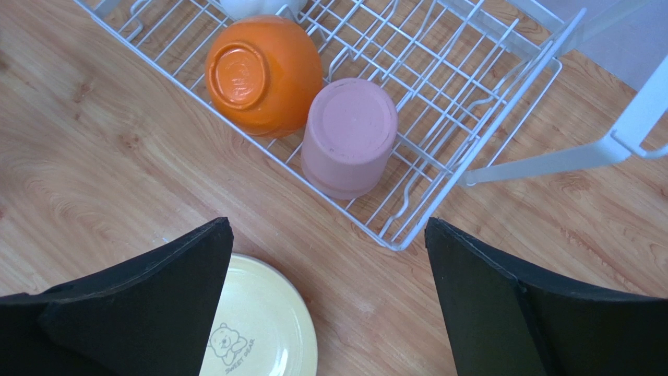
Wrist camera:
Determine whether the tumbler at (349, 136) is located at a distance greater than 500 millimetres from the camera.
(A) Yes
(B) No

(B)

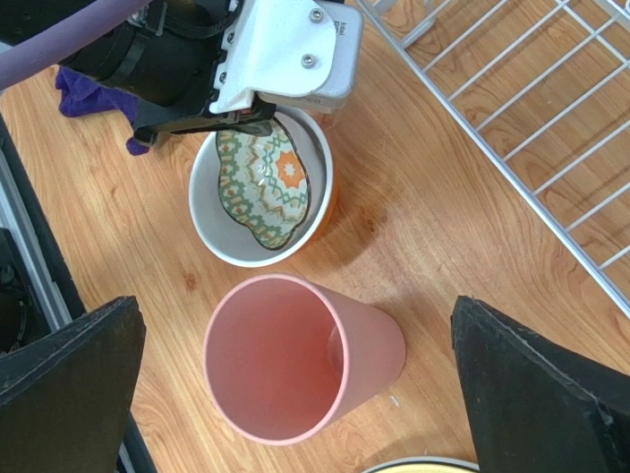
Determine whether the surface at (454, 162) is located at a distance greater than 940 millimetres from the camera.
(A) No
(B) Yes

(A)

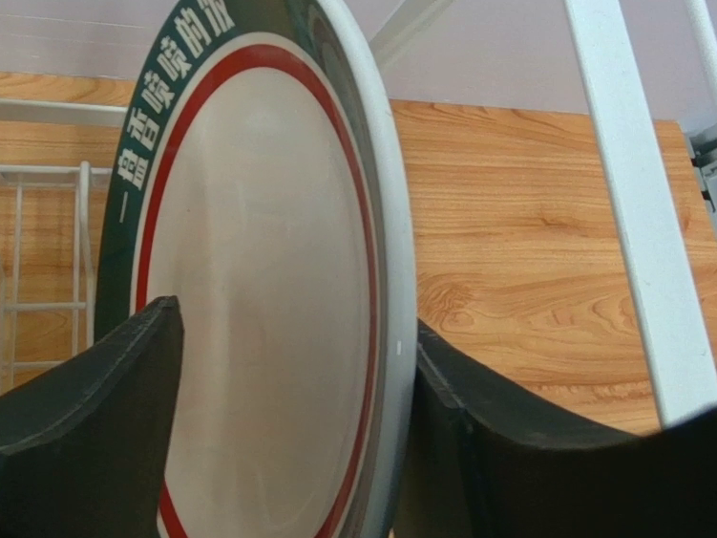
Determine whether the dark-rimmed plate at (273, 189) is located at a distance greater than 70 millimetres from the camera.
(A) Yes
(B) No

(A)

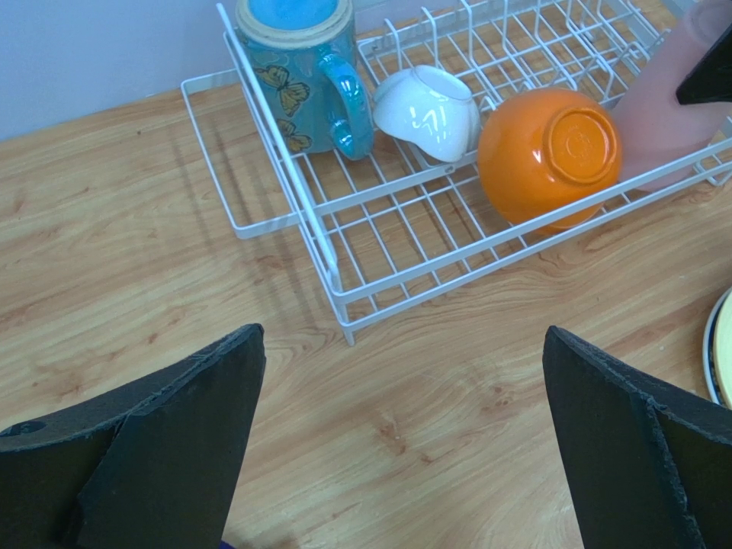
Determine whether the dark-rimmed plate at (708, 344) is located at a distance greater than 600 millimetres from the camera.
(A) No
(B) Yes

(A)

